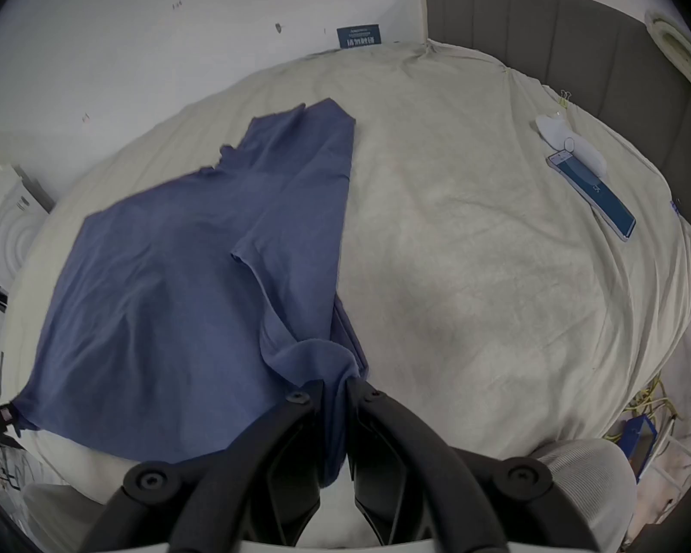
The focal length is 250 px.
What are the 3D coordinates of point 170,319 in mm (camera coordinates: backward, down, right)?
(-192, 42, -165)

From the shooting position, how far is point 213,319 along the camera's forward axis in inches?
7.18

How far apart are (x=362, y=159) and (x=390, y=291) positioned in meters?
0.167

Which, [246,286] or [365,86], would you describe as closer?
[246,286]

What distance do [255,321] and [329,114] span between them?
303 mm

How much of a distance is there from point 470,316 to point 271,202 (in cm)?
21.2

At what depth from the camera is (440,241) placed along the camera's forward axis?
0.650ft

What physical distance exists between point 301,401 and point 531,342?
0.549 ft

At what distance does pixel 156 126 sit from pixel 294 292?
1.102m

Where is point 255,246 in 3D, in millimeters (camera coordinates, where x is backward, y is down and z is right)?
(-205, -26, -79)

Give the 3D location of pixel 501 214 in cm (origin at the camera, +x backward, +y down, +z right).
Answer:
(-20.3, -6.0, 15.2)

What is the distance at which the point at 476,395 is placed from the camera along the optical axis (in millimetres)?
137

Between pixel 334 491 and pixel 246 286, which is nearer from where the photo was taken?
pixel 334 491

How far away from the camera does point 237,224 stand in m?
0.233

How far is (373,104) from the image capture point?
336mm

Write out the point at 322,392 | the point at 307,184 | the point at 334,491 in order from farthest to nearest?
1. the point at 307,184
2. the point at 334,491
3. the point at 322,392

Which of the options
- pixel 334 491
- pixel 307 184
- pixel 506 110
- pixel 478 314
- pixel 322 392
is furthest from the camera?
pixel 506 110

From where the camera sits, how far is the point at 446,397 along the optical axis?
0.141 metres

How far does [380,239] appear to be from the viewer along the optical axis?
0.681ft

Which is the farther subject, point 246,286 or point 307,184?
point 307,184

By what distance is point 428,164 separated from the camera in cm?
24.6

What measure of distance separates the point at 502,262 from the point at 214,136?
19.78 inches

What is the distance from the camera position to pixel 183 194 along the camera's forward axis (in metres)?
0.278
